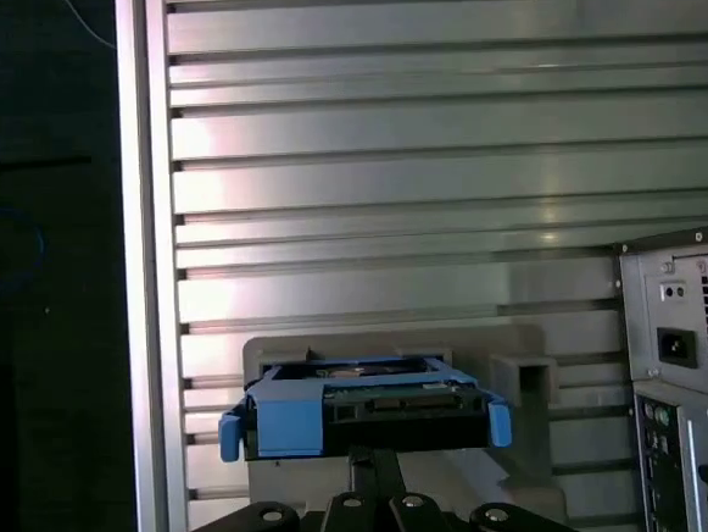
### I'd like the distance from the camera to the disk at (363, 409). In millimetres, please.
196 mm

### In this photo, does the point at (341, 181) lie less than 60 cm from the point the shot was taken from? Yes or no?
yes

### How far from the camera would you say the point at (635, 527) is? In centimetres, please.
34.8 cm

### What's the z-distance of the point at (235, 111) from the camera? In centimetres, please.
35.7 cm

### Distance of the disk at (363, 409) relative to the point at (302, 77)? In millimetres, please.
261 mm

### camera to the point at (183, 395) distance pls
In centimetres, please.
34.4 cm

